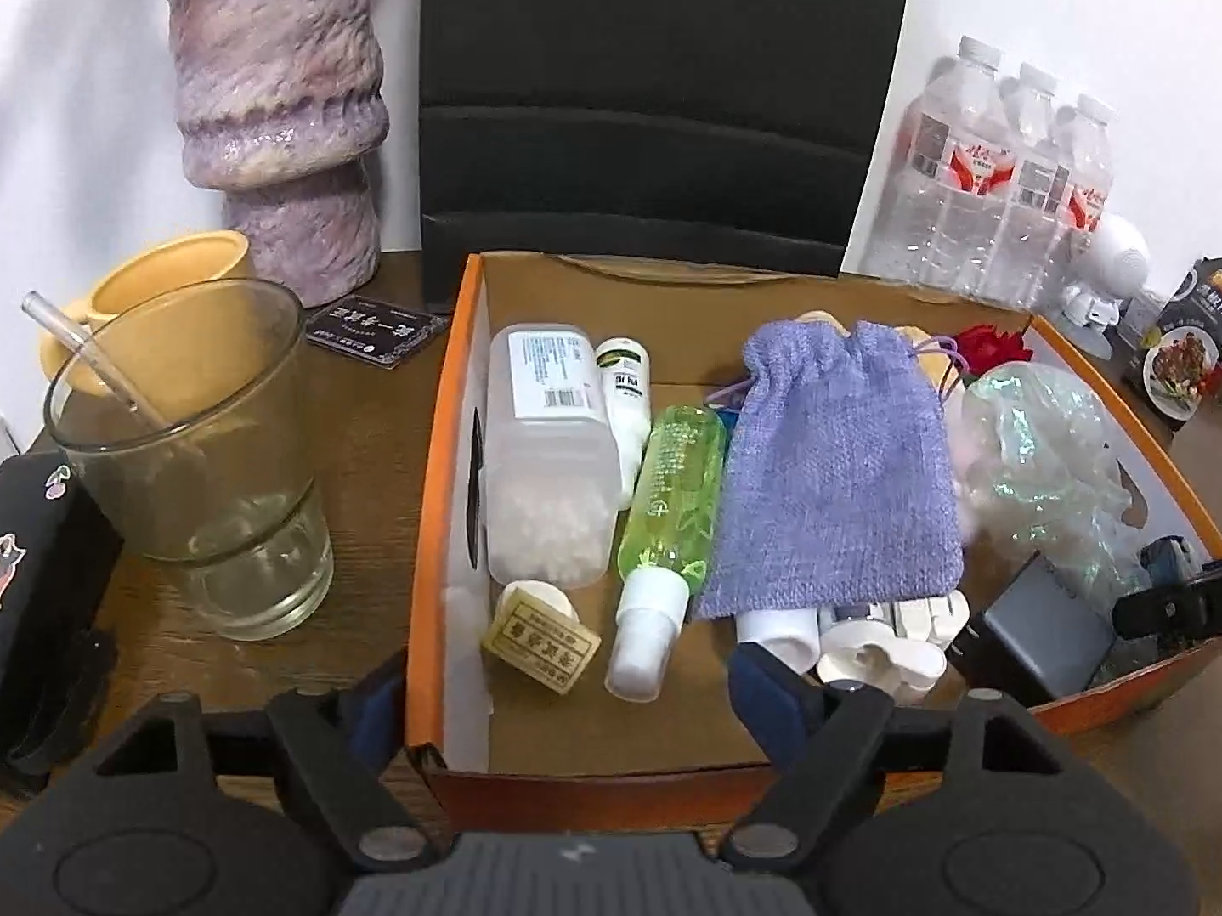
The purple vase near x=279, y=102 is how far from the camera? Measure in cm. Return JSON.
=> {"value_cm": 25.7}
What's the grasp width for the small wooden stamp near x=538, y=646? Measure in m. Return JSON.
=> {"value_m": 0.022}
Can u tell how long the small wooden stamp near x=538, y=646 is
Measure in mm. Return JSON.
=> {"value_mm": 32}
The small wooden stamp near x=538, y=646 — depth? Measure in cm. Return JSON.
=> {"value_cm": 19.2}
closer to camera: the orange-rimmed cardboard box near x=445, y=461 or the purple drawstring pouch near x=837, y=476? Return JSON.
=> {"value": "orange-rimmed cardboard box"}
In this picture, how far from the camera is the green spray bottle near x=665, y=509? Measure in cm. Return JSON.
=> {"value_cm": 22.5}
